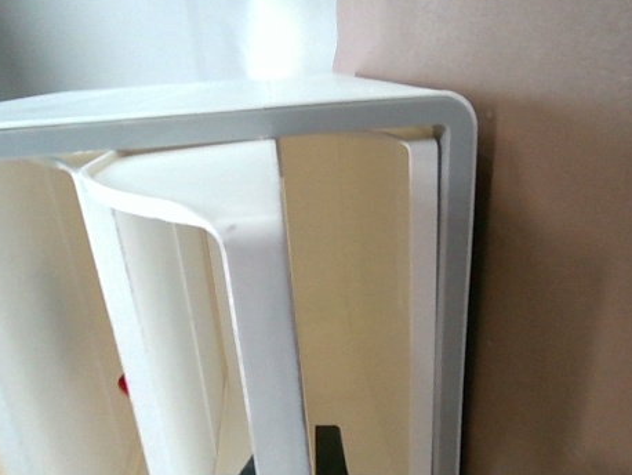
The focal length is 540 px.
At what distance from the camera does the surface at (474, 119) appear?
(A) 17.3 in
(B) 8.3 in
(B) 8.3 in
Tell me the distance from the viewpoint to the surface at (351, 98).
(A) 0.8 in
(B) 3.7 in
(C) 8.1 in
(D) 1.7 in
(C) 8.1 in
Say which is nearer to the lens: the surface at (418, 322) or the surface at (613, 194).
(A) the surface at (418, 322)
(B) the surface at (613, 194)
(B) the surface at (613, 194)
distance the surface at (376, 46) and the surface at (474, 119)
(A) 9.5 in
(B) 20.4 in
(A) 9.5 in
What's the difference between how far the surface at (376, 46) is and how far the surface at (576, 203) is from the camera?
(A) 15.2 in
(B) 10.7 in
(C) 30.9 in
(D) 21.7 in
(B) 10.7 in
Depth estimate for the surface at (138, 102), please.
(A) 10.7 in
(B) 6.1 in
(A) 10.7 in
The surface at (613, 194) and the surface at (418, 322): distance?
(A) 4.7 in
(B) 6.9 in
(A) 4.7 in
